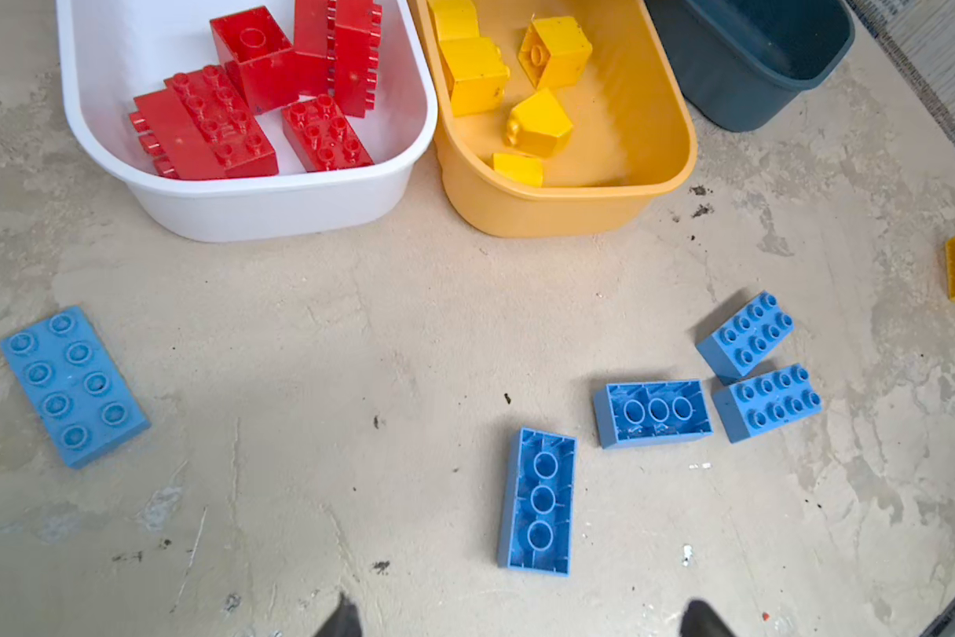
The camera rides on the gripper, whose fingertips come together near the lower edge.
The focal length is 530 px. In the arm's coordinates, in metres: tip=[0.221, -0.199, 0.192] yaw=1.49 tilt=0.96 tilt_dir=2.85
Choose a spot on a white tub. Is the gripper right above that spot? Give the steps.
White tub: pixel (253, 209)
Spot straight below the gripper: (406, 611)
Error right in the image ≈ -0.091 m
Error up in the image ≈ 0.162 m
Image right, in the arm's axes = (cos(yaw), sin(yaw)) = (cos(1.49), sin(1.49)) = (0.081, 0.997)
Image up, in the arm's axes = (-sin(yaw), cos(yaw)) = (-0.997, 0.081)
Move = error right * image right + error up * image up = -0.091 * (0.081, 0.997) + 0.162 * (-0.997, 0.081) = (-0.169, -0.078) m
New position = tip + move = (0.221, -0.199) + (-0.169, -0.078) = (0.052, -0.277) m
Distance to move = sqrt((-0.169)^2 + (-0.078)^2) = 0.186 m
Lined up (within 0.02 m)? 0.186 >= 0.02, so no
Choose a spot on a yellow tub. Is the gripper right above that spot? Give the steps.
Yellow tub: pixel (555, 209)
Spot straight below the gripper: (406, 611)
Error right in the image ≈ 0.062 m
Error up in the image ≈ 0.191 m
Image right, in the arm's axes = (cos(yaw), sin(yaw)) = (cos(1.49), sin(1.49)) = (0.081, 0.997)
Image up, in the arm's axes = (-sin(yaw), cos(yaw)) = (-0.997, 0.081)
Move = error right * image right + error up * image up = 0.062 * (0.081, 0.997) + 0.191 * (-0.997, 0.081) = (-0.185, 0.077) m
New position = tip + move = (0.221, -0.199) + (-0.185, 0.077) = (0.036, -0.122) m
Distance to move = sqrt((-0.185)^2 + 0.077^2) = 0.200 m
Lined up (within 0.02 m)? 0.200 >= 0.02, so no
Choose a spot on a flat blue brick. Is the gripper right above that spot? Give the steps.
Flat blue brick: pixel (74, 386)
Spot straight below the gripper: (406, 611)
Error right in the image ≈ -0.154 m
Error up in the image ≈ 0.085 m
Image right, in the arm's axes = (cos(yaw), sin(yaw)) = (cos(1.49), sin(1.49)) = (0.081, 0.997)
Image up, in the arm's axes = (-sin(yaw), cos(yaw)) = (-0.997, 0.081)
Move = error right * image right + error up * image up = -0.154 * (0.081, 0.997) + 0.085 * (-0.997, 0.081) = (-0.097, -0.147) m
New position = tip + move = (0.221, -0.199) + (-0.097, -0.147) = (0.124, -0.346) m
Distance to move = sqrt((-0.097)^2 + (-0.147)^2) = 0.176 m
Lined up (within 0.02 m)? 0.176 >= 0.02, so no
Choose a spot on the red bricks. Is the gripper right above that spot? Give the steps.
Red bricks: pixel (253, 87)
Spot straight below the gripper: (406, 611)
Error right in the image ≈ -0.110 m
Error up in the image ≈ 0.248 m
Image right, in the arm's axes = (cos(yaw), sin(yaw)) = (cos(1.49), sin(1.49)) = (0.081, 0.997)
Image up, in the arm's axes = (-sin(yaw), cos(yaw)) = (-0.997, 0.081)
Move = error right * image right + error up * image up = -0.110 * (0.081, 0.997) + 0.248 * (-0.997, 0.081) = (-0.256, -0.090) m
New position = tip + move = (0.221, -0.199) + (-0.256, -0.090) = (-0.035, -0.289) m
Distance to move = sqrt((-0.256)^2 + (-0.090)^2) = 0.271 m
Lined up (within 0.02 m)? 0.271 >= 0.02, so no
